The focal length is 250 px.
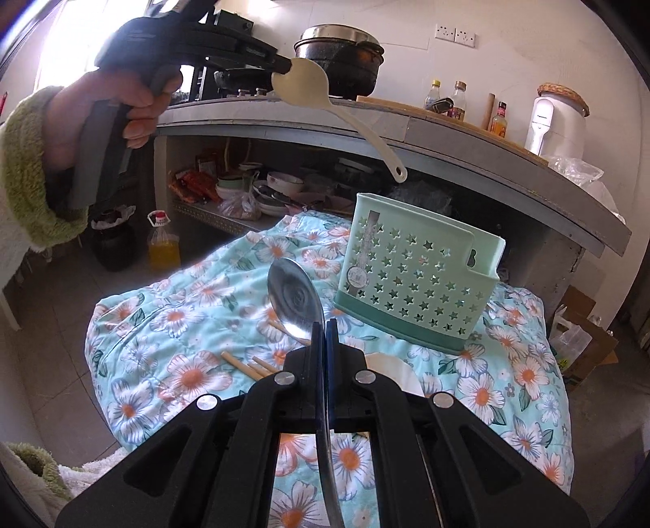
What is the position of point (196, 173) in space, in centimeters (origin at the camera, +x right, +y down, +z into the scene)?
(-56.9, -42.9, 97.0)

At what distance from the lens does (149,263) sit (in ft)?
3.533

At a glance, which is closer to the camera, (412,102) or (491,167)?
(491,167)

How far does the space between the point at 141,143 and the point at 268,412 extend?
18.4cm

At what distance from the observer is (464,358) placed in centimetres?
24.6

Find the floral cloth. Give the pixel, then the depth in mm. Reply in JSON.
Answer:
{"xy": [183, 309], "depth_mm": 265}

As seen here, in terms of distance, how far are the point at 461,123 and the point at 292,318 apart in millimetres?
479

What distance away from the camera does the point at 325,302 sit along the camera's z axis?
1.032 ft

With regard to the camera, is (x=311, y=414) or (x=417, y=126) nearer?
(x=311, y=414)

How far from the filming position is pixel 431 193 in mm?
636

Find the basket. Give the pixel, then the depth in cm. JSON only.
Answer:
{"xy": [414, 280], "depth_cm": 25.2}

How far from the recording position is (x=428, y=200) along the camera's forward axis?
2.083 ft

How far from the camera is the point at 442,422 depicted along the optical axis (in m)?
0.054

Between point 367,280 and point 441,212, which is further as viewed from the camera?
point 441,212

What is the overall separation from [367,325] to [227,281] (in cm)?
19.1

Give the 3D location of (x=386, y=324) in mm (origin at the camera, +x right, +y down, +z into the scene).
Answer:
(76, 66, 281)

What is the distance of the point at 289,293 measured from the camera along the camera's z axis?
0.527 feet

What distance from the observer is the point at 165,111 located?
2.162ft

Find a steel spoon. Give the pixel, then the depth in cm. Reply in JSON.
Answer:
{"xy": [293, 301], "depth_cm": 15.8}

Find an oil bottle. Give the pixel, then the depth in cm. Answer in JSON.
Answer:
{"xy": [163, 244], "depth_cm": 87.5}

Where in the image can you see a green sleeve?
(24, 171)

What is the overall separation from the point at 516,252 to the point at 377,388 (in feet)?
2.291
